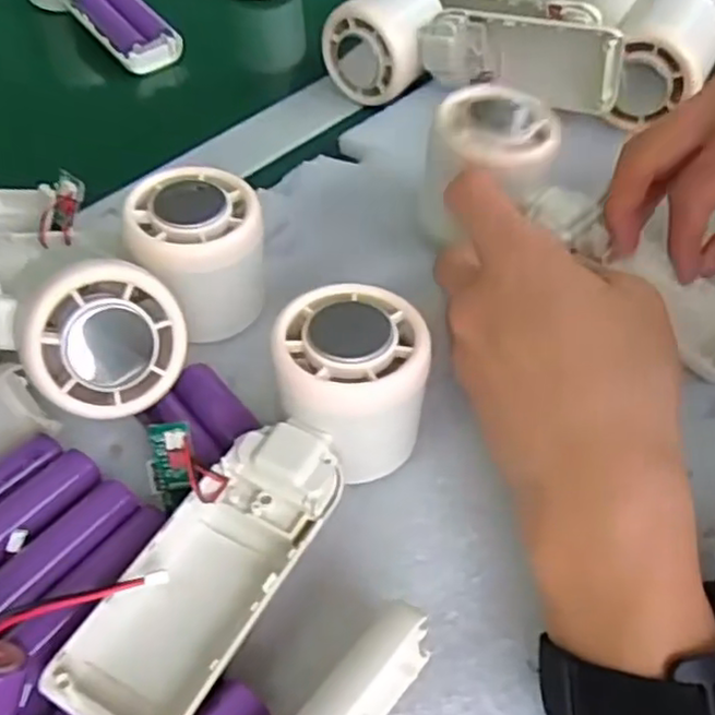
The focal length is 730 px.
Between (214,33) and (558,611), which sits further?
(214,33)

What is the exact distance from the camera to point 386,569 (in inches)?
10.14

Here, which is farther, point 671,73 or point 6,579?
point 671,73

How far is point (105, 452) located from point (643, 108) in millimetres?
321

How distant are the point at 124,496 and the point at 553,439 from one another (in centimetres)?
15.3

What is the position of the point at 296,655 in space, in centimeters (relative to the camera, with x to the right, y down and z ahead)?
(-2.1, 10.0, 24.0)

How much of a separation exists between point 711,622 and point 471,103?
23.5 cm

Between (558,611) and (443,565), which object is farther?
(443,565)

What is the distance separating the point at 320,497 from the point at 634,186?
18.9cm

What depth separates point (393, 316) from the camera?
0.870 feet

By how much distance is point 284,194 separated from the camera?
1.277 feet

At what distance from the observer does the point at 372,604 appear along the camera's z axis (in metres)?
0.250

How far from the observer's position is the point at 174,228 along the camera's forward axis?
291mm

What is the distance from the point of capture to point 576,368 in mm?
219

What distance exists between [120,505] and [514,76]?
30.8cm

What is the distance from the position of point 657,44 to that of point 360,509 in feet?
0.911

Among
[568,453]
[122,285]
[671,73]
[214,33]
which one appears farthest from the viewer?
[214,33]

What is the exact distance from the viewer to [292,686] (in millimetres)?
235

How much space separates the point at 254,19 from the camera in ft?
1.831

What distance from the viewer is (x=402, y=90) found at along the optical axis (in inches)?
17.31

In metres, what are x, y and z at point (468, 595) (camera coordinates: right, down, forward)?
(0.039, 0.083, 0.251)

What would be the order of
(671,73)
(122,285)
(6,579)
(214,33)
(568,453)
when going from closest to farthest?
1. (568,453)
2. (6,579)
3. (122,285)
4. (671,73)
5. (214,33)

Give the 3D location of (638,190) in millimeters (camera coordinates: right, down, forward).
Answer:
(117, -69, 313)
